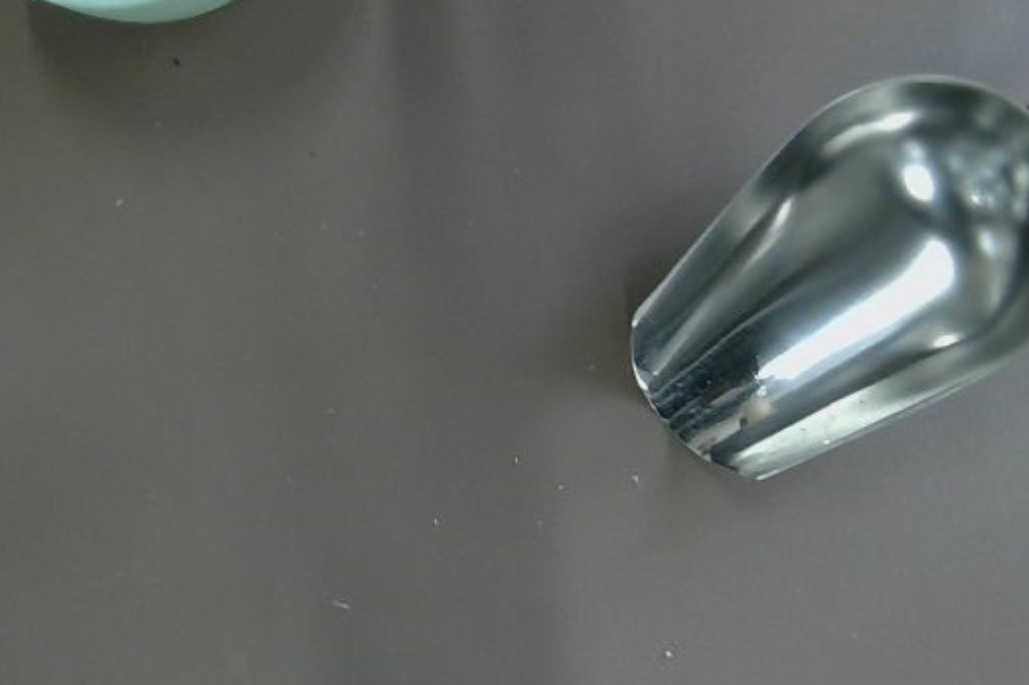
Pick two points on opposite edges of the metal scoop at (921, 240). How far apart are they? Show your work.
Actual size ≈ 9.7 cm
Edge pixels: (845, 95), (989, 370)
Apparent size = √((989 − 845)² + (370 − 95)²) = 310 px
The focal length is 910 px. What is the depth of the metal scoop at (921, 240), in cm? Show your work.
Distance from the camera = focal length × actual size / apparent size = 910 × 9.7 / 310 = 28.5 cm
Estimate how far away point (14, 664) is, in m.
0.35
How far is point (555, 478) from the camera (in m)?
0.33
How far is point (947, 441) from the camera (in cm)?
31.9
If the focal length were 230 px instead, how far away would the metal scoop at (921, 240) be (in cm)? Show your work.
Distance from the camera = focal length × actual size / apparent size = 230 × 9.7 / 310 = 7.2 cm
